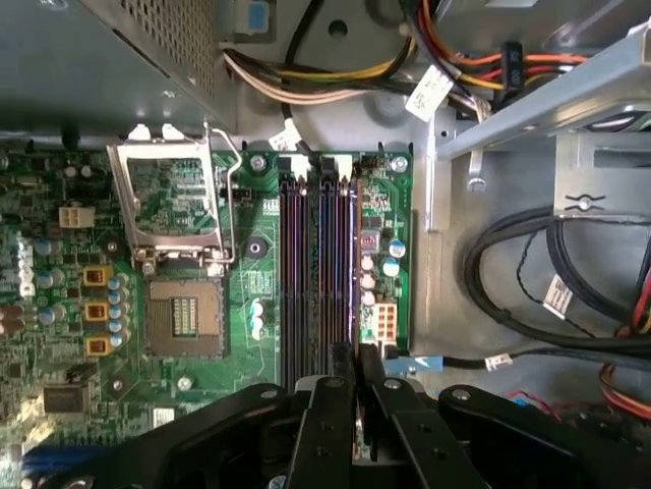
> Say the depth of the motherboard at 122,296. Measure in centimeters. Format: JSON
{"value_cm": 20.8}
> Can you tell how far pixel 164,411 is from the camera (centimeters)? Format: JSON
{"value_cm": 21.6}
> Has pixel 428,164 got more than 40 cm of space between it and the camera? Format: JSON
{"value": false}
> Work out how far pixel 511,174 is from the camera's viewpoint. Measure in centimeters. Format: JSON
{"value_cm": 21.9}
> So how far away from us is pixel 82,428 in this picture (centimeters)? Format: JSON
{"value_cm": 21.7}
> Is it the case that pixel 598,175 is closer to the camera than pixel 570,92? Format: JSON
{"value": false}
